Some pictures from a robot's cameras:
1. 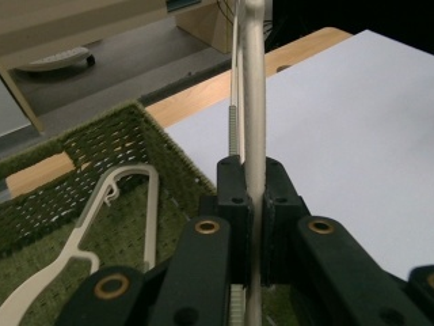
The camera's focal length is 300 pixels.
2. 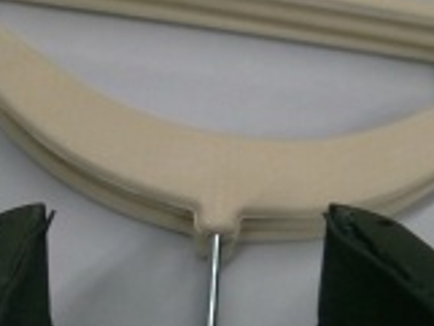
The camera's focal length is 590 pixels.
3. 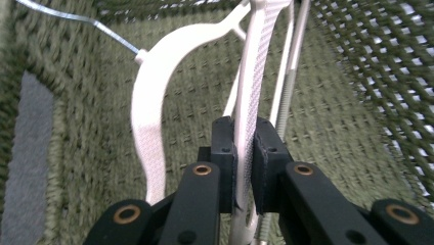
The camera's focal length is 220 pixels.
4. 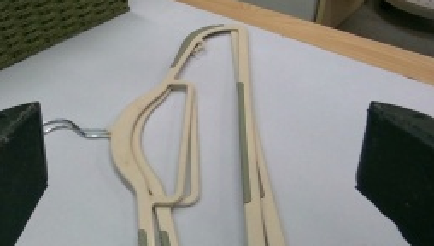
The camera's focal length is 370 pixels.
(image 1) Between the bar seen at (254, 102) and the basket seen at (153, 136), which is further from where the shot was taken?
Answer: basket
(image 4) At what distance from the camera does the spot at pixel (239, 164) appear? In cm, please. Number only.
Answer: 32.0
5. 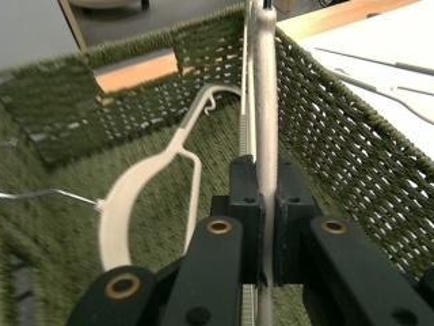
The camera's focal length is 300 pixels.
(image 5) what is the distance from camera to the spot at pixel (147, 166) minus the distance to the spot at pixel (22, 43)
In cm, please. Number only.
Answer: -93.0
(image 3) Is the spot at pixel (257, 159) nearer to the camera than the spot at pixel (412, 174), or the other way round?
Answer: spot at pixel (257, 159)
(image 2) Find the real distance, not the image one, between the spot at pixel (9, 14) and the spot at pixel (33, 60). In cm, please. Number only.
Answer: 3.0
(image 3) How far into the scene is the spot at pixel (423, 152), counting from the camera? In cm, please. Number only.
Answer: 17.8
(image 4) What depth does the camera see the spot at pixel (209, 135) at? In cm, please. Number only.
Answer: 34.3
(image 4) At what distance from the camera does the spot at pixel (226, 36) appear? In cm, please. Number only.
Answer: 48.2
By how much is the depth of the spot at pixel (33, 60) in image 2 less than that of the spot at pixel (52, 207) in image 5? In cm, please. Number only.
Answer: 14.9
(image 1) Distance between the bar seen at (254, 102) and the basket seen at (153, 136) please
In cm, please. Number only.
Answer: 25.1
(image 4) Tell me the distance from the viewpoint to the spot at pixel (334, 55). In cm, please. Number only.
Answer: 44.7
